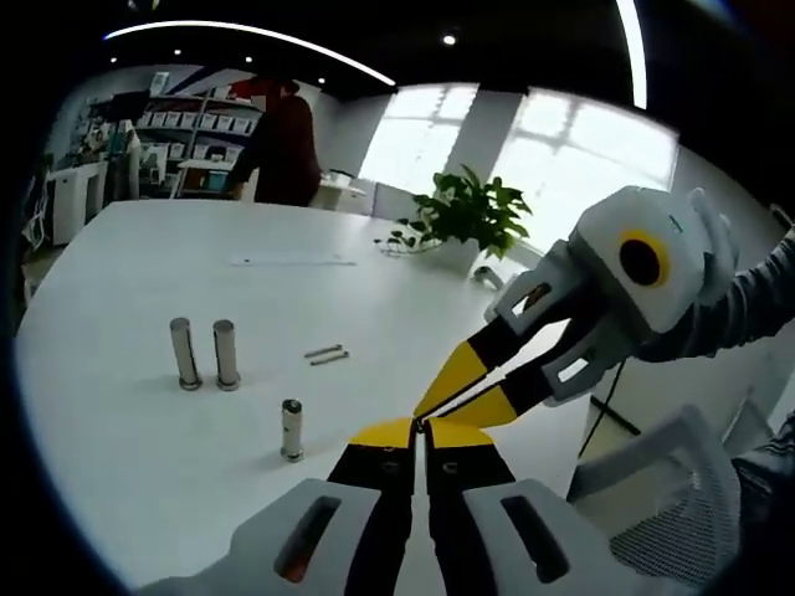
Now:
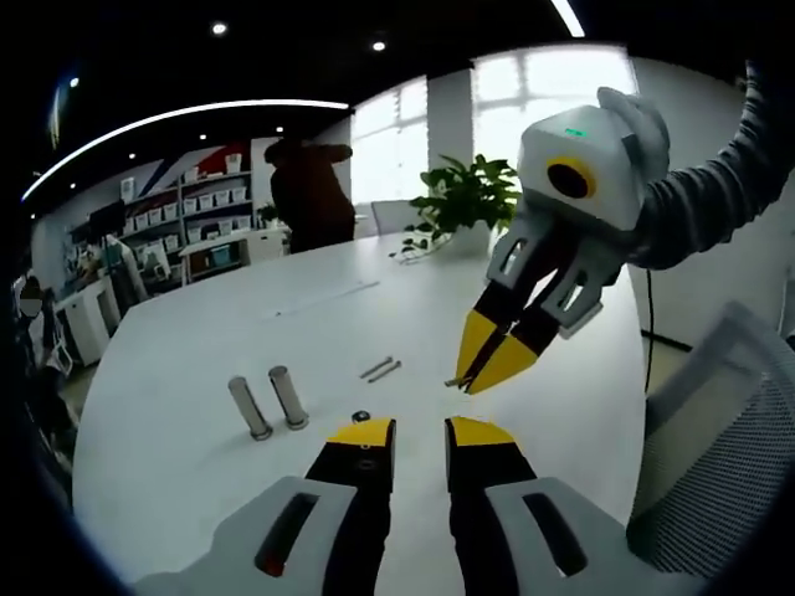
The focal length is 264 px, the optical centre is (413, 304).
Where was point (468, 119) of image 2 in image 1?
[501, 140]
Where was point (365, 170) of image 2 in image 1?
[384, 150]
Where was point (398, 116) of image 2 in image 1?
[436, 111]
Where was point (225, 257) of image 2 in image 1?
[220, 183]
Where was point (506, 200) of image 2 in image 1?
[505, 229]
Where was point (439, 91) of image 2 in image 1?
[485, 103]
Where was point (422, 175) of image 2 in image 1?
[436, 176]
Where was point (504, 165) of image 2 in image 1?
[518, 196]
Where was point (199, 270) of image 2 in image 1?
[191, 187]
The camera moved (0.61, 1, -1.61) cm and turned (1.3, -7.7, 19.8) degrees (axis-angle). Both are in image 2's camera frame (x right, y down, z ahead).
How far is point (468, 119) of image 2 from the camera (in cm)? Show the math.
In image 1: (501, 140)
Lens distortion: too large to triangulate
Depth ≈ 229.7 cm
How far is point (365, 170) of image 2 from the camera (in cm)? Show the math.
In image 1: (384, 150)
Lens distortion: too large to triangulate
Depth ≈ 380.8 cm
